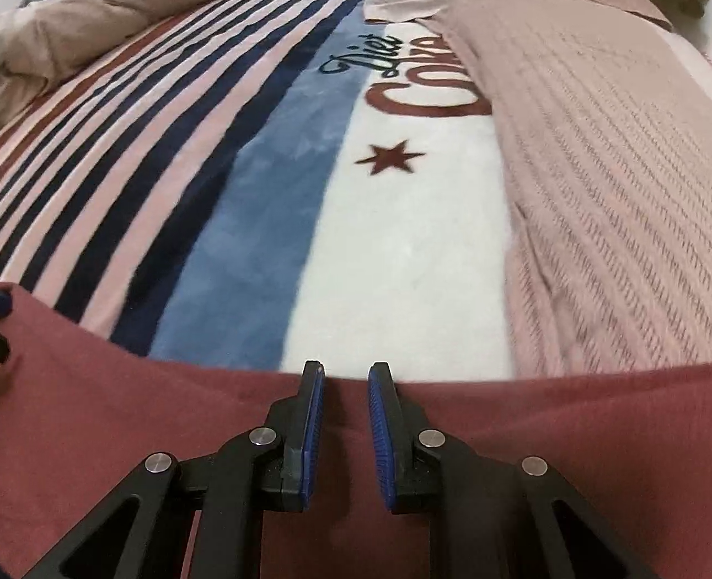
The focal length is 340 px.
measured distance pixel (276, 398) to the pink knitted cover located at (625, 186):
0.173 m
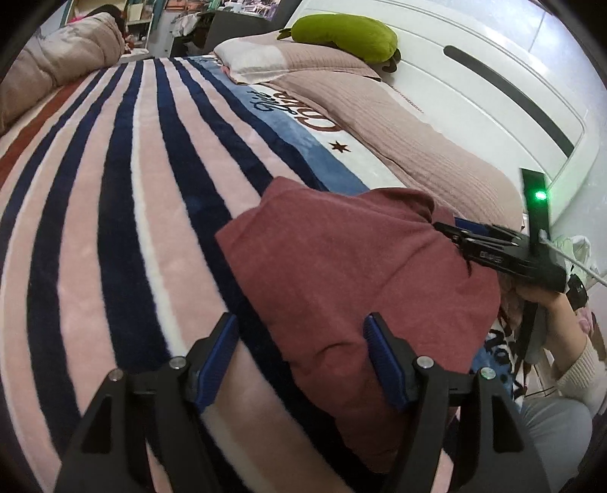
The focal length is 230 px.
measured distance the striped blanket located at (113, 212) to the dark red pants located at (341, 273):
0.173 m
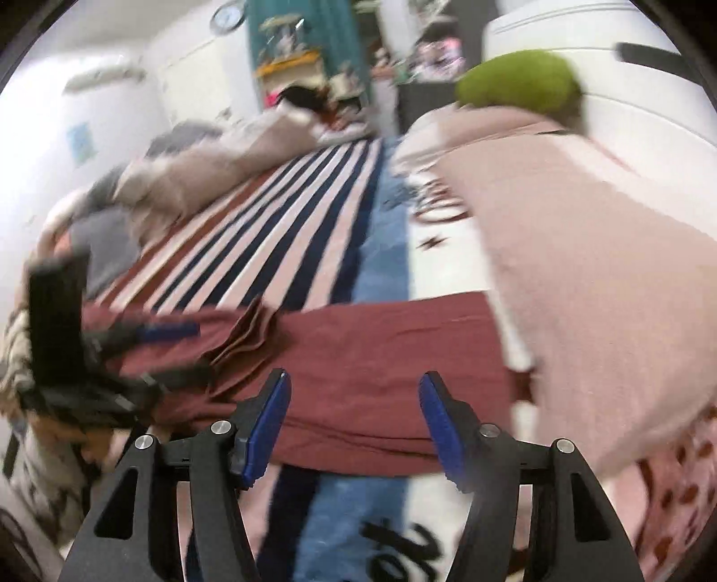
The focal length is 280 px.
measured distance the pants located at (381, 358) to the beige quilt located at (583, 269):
0.195 m
